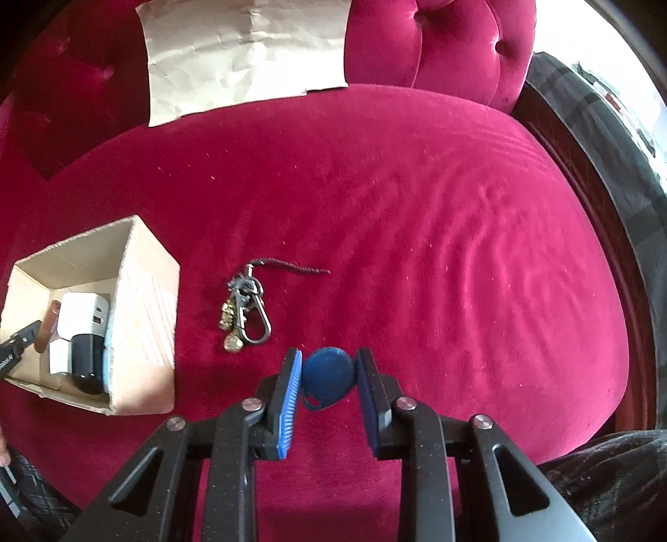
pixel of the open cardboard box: (x=144, y=308)
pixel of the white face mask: Not found.
